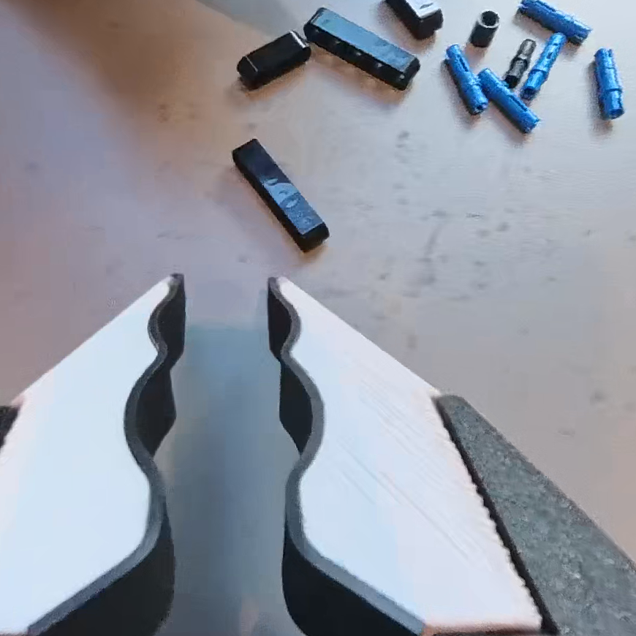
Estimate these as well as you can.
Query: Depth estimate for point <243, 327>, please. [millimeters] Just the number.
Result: 164
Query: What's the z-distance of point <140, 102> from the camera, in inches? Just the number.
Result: 7.4
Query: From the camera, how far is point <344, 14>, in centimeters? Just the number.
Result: 20.6
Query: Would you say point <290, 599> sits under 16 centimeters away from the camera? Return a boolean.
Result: True
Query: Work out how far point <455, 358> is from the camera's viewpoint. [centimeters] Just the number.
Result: 16.7
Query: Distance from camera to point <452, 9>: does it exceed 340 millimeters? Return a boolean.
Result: False
